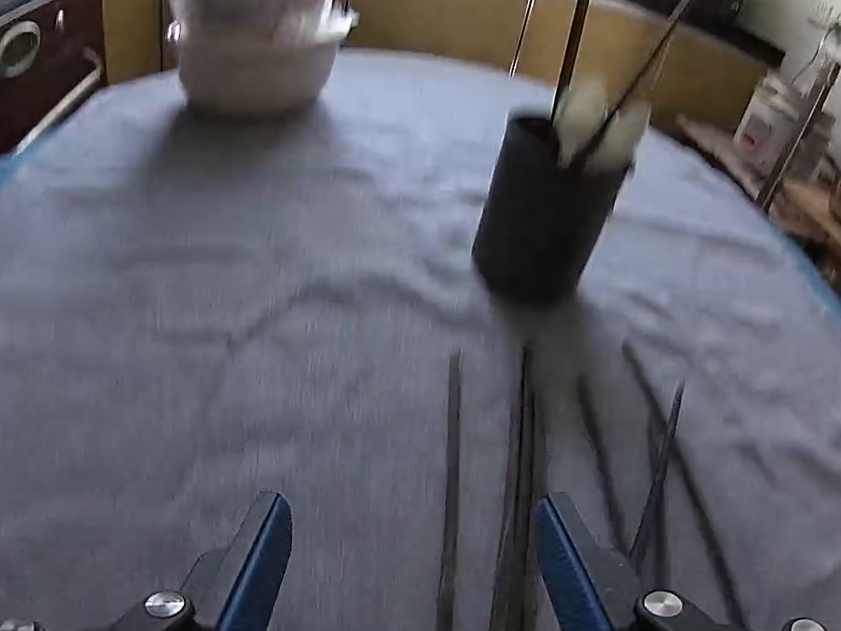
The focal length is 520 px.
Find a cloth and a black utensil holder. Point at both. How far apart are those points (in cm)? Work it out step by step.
Cloth: pixel (185, 313), depth ≈ 27.3 cm
Black utensil holder: pixel (544, 217), depth ≈ 27.7 cm
Offset across the image ≈ 20.8 cm
Depth offset = 27.7 - 27.3 = 0.4 cm
Distance = √(offset across the image² + depth offset²) = √(20.8² + 0.4²) = 20.8 cm
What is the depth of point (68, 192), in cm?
33.3
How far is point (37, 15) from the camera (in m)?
0.39
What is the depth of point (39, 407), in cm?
21.7
